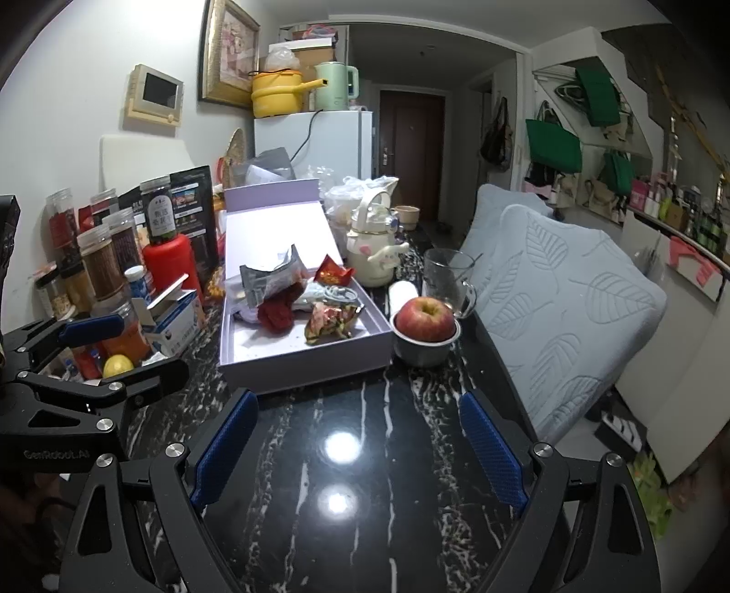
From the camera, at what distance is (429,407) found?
320 millimetres

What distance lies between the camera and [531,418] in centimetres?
38.1

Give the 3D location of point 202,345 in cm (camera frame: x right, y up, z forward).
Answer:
(-25.7, -5.6, 40.7)

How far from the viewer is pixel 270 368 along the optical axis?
317 millimetres

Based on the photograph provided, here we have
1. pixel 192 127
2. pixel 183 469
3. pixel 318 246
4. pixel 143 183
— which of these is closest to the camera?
pixel 183 469

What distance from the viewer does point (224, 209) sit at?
0.707 meters

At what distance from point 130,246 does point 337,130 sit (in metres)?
0.958

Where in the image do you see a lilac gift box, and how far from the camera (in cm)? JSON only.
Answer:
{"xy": [300, 360], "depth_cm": 32.6}

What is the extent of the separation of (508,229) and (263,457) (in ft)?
2.034

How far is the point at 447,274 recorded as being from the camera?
0.415 m

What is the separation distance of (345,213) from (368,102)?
11.568ft

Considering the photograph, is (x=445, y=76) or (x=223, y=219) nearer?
(x=223, y=219)

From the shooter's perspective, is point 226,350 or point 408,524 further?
point 226,350

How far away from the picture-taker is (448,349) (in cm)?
35.6

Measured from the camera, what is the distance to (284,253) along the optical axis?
51.9 cm

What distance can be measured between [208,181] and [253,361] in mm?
420

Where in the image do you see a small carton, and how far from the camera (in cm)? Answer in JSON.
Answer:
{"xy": [175, 319], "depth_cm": 37.0}

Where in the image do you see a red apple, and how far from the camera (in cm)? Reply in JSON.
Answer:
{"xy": [426, 319], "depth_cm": 33.9}

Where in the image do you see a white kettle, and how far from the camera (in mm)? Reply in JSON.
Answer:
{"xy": [374, 251], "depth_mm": 514}

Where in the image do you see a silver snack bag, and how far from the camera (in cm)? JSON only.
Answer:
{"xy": [269, 278], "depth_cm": 40.0}

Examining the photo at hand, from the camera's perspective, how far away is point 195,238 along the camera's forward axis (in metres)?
0.500

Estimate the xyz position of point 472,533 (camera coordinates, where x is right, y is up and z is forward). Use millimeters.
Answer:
(104, -204, 182)

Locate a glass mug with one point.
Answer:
(445,278)
